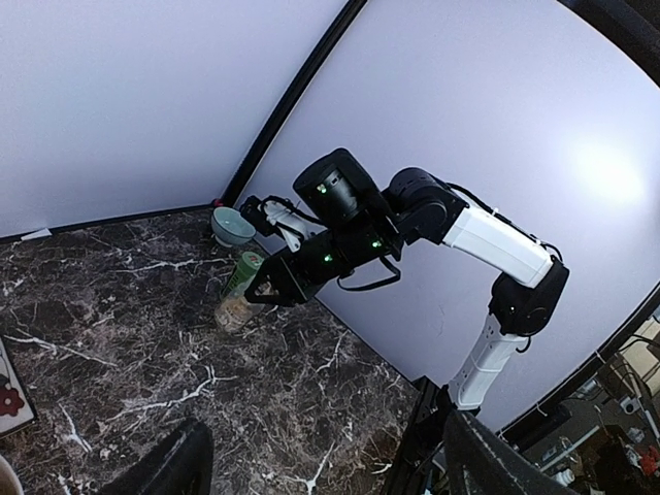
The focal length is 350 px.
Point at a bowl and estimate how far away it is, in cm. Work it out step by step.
Pixel: (232, 231)
Edges: (213, 212), (244, 243)
Span in pixels = sqrt((244 - 213)**2 + (243 - 212)**2) = 44 px
Actual span ~ 10.1 cm
Depth = focal length * actual span / span in pixels = 350 * 10.1 / 44 = 80.3 cm
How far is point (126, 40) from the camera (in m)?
0.418
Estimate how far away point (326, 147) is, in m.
0.870
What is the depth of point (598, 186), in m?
0.605
